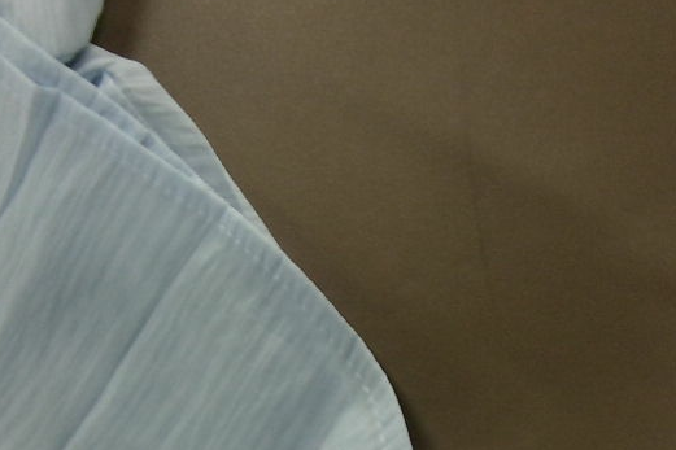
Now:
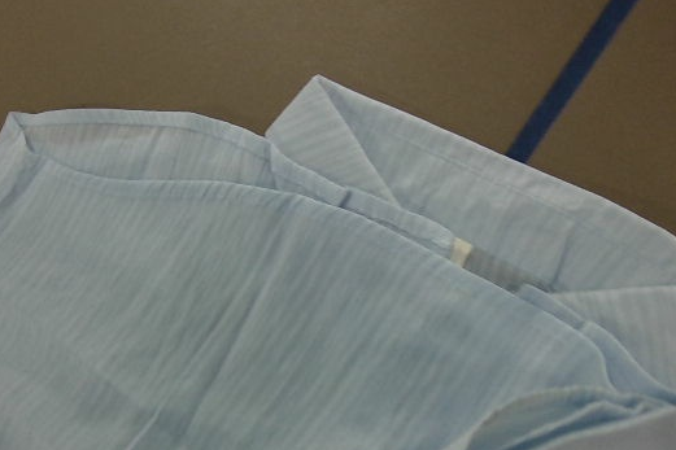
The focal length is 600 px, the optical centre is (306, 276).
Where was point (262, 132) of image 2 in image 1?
out of view
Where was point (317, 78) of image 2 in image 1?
out of view
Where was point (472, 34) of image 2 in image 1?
out of view
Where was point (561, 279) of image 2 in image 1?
out of view
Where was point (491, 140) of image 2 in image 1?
out of view
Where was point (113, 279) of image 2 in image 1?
out of view
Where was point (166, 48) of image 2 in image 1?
out of view
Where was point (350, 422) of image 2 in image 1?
out of view
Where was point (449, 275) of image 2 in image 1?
out of view
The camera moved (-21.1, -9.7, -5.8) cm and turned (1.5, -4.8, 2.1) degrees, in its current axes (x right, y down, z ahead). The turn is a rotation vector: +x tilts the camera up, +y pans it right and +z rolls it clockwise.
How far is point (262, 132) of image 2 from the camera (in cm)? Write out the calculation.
Same point in image 1: out of view, so can't triangulate
Estimated depth ≈ 29.7 cm
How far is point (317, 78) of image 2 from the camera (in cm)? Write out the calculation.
Same point in image 1: out of view, so can't triangulate
Estimated depth ≈ 28.7 cm
